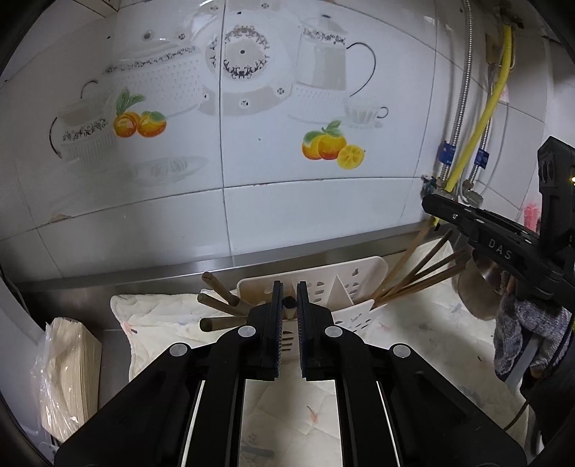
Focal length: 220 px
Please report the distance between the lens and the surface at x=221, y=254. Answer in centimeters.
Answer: Depth: 32 cm.
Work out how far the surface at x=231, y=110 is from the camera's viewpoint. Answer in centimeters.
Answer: Approximately 21 cm.
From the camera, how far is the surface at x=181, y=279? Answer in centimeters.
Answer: 28 cm or so.
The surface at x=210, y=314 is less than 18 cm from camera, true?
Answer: No
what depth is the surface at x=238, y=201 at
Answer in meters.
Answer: About 0.28 m from the camera.
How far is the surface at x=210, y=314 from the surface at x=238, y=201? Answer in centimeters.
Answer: Around 18 cm, point to point.
